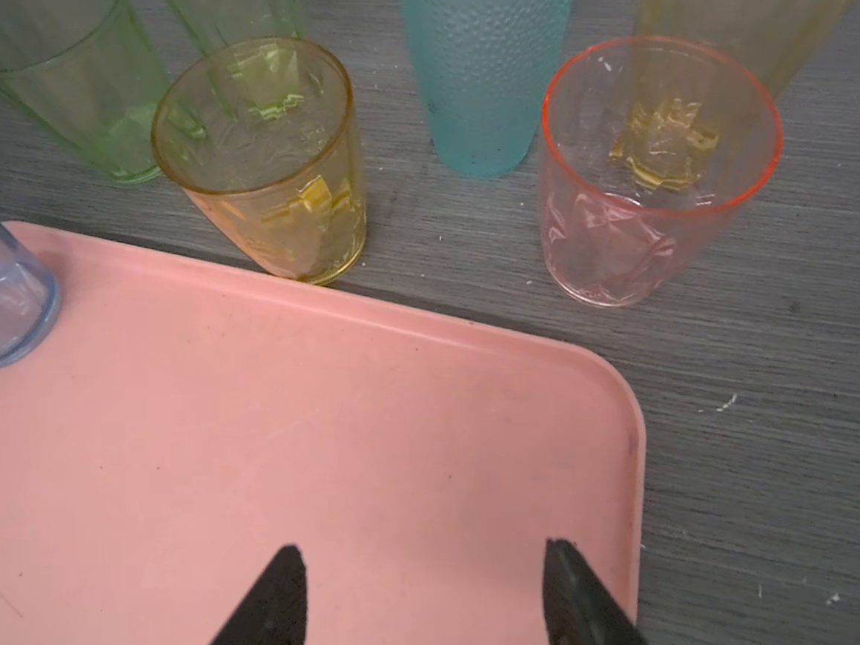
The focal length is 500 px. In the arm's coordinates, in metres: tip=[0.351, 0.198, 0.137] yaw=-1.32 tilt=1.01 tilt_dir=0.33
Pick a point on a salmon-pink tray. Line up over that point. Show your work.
Salmon-pink tray: pixel (207, 483)
Spot straight below the gripper: (464, 580)
Gap right in the picture ≈ -0.113 m
Gap up in the picture ≈ 0.037 m
Picture right, in the arm's axes = (cos(yaw), sin(yaw)) = (cos(-1.32), sin(-1.32)) = (0.248, -0.969)
Picture up, in the arm's axes = (-sin(yaw), cos(yaw)) = (0.969, 0.248)
Move = gap right × picture right + gap up × picture up = -0.113 × (0.248, -0.969) + 0.037 × (0.969, 0.248) = (0.008, 0.119) m
Target = tip + move = (0.351, 0.198) + (0.008, 0.119) = (0.359, 0.317) m
Length of the move = √(0.008² + 0.119²) = 0.119 m
Lined up already (within 0.02 m)? 0.119 ≥ 0.02, so no
